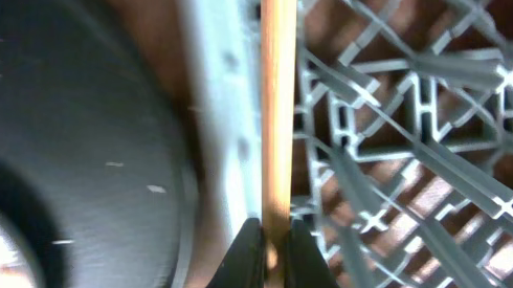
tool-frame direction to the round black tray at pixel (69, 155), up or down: down
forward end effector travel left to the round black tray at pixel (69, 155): 0.126 metres
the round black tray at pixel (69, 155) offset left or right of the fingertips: 0.138 metres left
